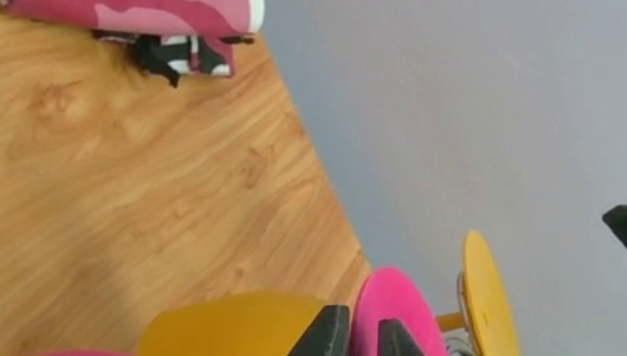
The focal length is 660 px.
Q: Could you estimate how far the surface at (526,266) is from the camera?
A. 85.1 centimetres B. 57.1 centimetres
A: A
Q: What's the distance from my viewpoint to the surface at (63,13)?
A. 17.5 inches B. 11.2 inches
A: A
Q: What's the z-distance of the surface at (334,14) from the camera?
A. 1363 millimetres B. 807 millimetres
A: B
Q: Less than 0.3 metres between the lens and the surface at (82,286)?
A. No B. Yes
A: A
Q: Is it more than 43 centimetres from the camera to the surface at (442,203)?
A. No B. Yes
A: B
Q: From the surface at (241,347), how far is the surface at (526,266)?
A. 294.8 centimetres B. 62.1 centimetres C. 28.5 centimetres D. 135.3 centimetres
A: B
